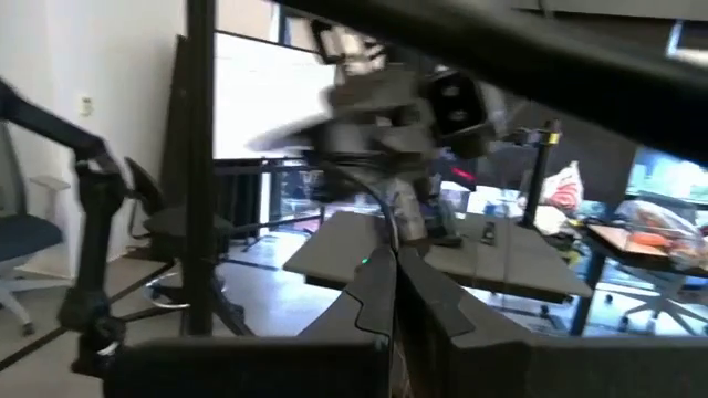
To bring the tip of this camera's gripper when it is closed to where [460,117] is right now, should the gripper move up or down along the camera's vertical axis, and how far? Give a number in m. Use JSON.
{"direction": "up", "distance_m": 0.078}

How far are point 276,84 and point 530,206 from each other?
2.079m

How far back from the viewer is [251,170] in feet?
9.111

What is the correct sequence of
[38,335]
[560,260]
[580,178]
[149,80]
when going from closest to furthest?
[560,260], [38,335], [149,80], [580,178]

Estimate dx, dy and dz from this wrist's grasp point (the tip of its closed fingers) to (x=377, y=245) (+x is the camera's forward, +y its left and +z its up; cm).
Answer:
(105.3, -4.5, -13.0)

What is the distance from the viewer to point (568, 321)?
2.531 m

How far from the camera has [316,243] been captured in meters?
1.140

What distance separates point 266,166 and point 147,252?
1190mm

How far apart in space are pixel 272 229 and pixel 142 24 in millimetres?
1881

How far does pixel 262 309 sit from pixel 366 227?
1.391 m

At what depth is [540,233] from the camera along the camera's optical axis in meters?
1.252

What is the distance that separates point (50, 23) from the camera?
1994mm

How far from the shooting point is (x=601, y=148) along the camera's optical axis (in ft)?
9.730

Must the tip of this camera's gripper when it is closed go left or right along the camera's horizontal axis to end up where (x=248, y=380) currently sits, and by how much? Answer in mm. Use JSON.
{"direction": "left", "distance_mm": 22}

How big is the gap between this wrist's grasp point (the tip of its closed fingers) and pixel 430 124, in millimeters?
166

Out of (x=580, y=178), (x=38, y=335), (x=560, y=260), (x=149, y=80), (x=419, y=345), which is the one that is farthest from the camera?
(x=580, y=178)

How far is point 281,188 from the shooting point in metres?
3.289

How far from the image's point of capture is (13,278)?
6.688 feet

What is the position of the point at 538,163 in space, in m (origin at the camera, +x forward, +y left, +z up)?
(1.280, -0.639, 0.134)

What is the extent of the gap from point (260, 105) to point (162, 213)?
1.151 m

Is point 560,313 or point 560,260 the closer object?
point 560,260

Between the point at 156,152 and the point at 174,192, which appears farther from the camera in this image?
the point at 156,152

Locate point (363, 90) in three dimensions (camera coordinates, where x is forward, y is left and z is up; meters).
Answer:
(0.232, -0.002, 0.072)

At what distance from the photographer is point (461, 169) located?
1.021 metres

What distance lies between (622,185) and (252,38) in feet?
10.451

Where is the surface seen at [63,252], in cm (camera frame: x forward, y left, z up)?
(226.5, 190.3, -33.6)
